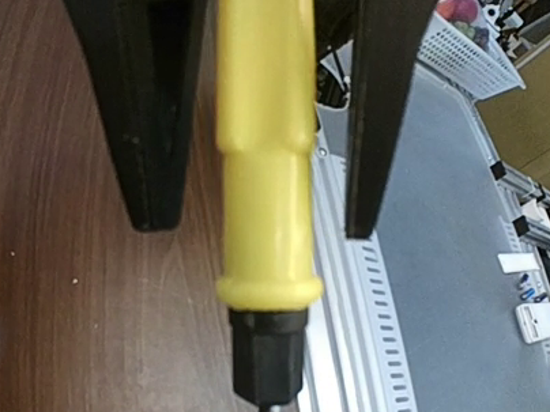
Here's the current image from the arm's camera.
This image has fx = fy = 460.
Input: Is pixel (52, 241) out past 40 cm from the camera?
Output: Nope
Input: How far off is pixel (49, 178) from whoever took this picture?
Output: 28.2 cm
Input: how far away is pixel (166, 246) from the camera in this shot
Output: 30.9 cm
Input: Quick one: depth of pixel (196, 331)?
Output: 28.9 cm
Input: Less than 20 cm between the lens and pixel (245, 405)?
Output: Nope
